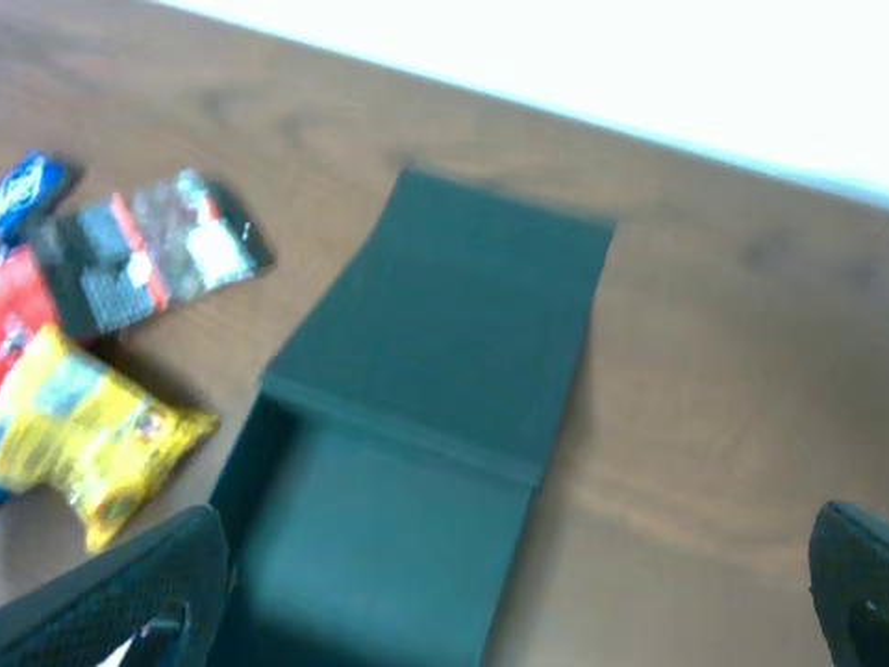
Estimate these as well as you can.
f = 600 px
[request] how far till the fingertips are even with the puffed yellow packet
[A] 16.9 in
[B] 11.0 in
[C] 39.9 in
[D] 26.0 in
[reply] B
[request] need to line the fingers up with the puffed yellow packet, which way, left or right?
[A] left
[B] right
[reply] A
